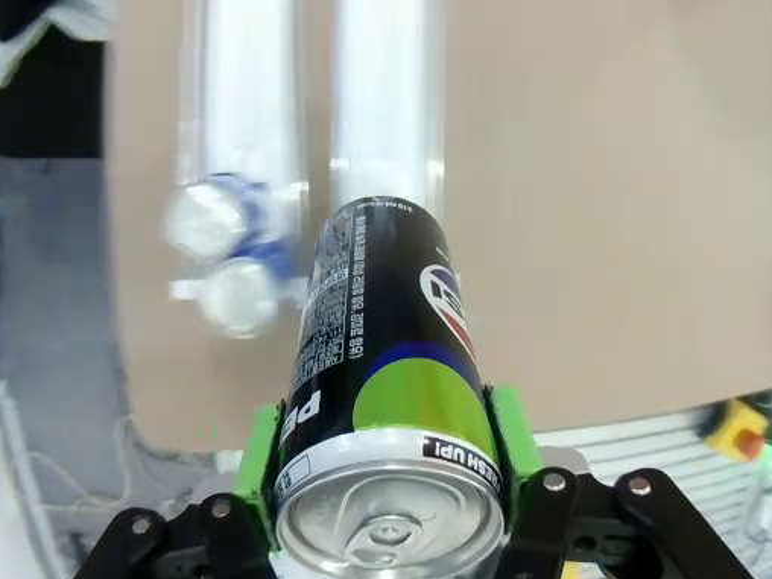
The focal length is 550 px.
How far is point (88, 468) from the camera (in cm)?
145.5
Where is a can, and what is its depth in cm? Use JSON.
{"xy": [388, 485], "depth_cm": 10.3}
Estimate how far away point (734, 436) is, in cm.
64.2
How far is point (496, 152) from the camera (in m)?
0.466
